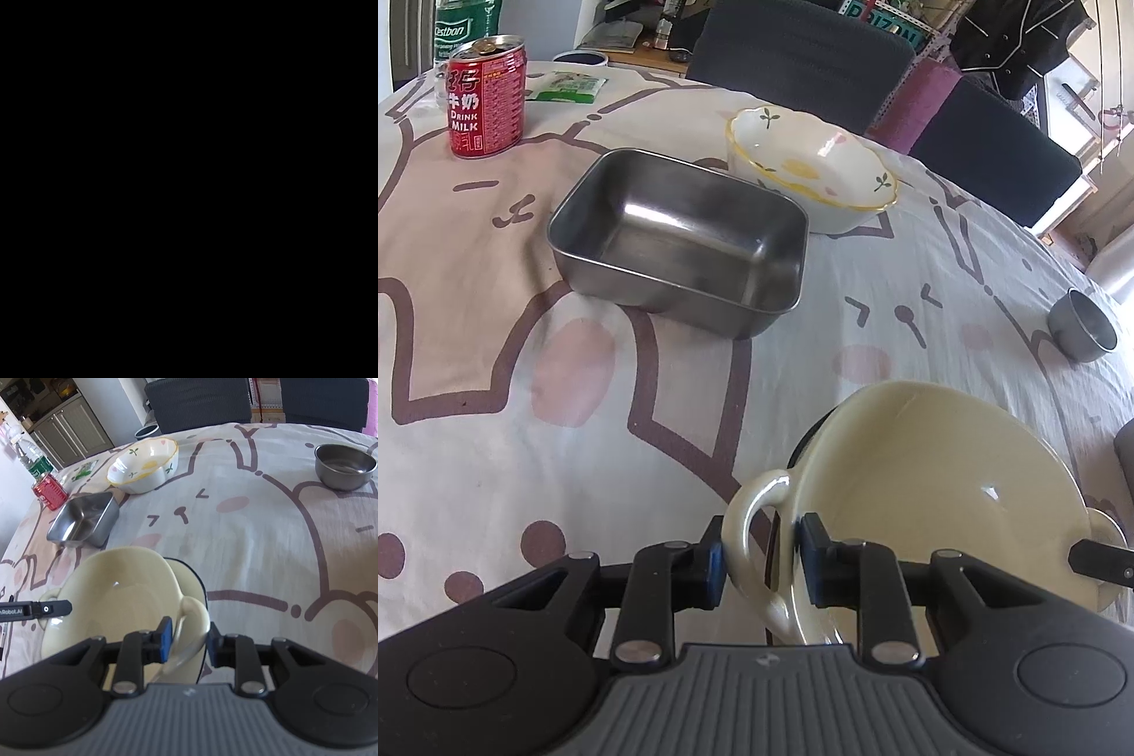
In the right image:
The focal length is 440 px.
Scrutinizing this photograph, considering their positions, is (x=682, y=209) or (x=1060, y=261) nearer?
(x=682, y=209)

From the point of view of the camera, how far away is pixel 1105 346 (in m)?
0.399

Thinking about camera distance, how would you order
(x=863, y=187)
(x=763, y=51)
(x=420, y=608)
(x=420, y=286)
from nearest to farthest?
(x=420, y=608)
(x=420, y=286)
(x=863, y=187)
(x=763, y=51)

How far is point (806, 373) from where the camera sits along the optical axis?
256mm

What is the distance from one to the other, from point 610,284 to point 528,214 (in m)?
0.104

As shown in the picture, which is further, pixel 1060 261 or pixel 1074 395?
pixel 1060 261

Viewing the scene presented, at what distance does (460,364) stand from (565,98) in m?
0.304

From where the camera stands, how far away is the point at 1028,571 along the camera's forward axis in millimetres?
177

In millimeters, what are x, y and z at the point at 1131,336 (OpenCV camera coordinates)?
(658, -98, 554)

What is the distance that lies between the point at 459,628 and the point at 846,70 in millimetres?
916

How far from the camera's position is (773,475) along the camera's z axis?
14.9 centimetres

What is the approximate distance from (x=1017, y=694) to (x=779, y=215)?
0.889ft

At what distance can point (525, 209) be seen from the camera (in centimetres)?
24.8

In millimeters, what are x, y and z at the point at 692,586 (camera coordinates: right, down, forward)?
(-14, 46, 88)

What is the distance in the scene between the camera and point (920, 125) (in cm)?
145.6

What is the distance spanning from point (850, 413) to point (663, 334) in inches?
4.50

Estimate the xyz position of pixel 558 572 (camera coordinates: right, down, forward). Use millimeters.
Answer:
(-43, 41, 80)

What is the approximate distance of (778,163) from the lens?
13.83 inches

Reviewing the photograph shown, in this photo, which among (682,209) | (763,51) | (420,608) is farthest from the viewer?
(763,51)

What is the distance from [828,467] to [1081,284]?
632mm

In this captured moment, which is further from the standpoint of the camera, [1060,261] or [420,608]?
[1060,261]

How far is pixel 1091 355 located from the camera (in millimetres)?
380

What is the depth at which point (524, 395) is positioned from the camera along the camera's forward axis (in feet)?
0.632
